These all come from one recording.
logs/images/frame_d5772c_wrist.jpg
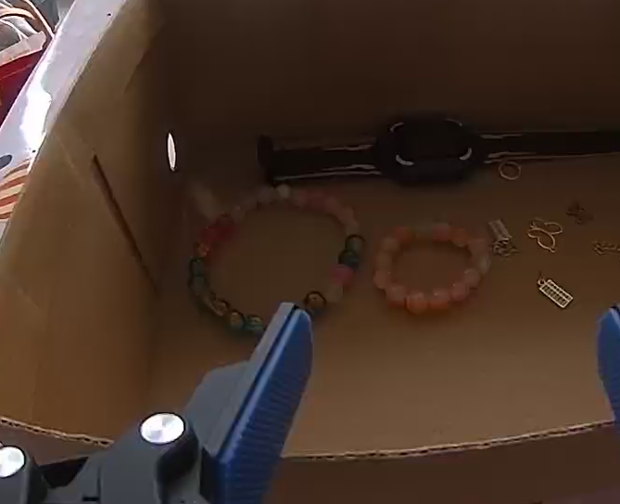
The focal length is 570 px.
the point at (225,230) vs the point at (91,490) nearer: point at (91,490)
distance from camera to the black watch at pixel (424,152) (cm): 28.6
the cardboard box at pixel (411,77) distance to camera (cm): 27.7
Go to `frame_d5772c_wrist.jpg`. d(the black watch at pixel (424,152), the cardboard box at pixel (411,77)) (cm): 3.9
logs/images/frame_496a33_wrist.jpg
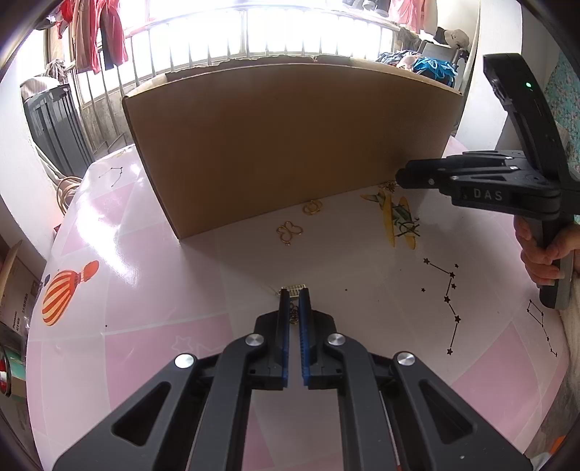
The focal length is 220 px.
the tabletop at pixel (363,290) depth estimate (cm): 13.6
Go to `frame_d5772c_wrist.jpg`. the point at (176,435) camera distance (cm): 7.8
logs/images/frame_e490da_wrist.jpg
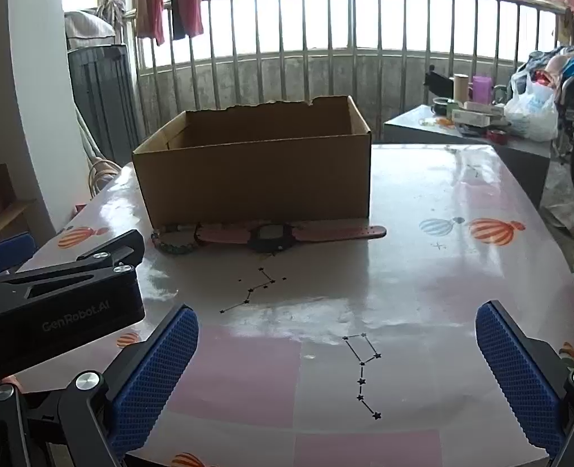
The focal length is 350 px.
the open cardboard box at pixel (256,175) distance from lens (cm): 37.4
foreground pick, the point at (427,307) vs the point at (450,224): point at (427,307)
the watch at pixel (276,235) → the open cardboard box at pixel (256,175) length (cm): 6.9
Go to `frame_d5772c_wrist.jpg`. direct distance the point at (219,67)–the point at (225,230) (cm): 8.2
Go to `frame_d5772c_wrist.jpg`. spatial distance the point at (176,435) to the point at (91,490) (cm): 1.7
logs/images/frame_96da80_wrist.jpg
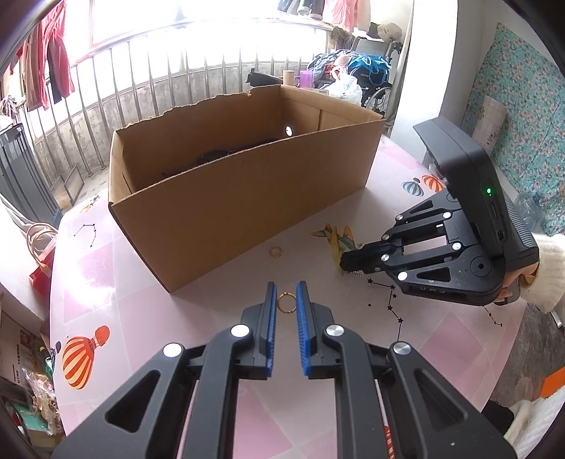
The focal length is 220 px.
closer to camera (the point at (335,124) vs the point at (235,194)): point at (235,194)
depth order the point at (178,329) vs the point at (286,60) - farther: point at (286,60)
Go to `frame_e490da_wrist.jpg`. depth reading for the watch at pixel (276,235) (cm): 36.8
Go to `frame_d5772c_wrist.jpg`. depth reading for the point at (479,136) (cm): 29.3
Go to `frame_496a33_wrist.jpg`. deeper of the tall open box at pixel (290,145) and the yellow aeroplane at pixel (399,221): yellow aeroplane
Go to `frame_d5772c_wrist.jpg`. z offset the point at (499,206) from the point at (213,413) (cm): 18.7
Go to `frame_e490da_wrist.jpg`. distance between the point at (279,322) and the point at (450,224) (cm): 23.2
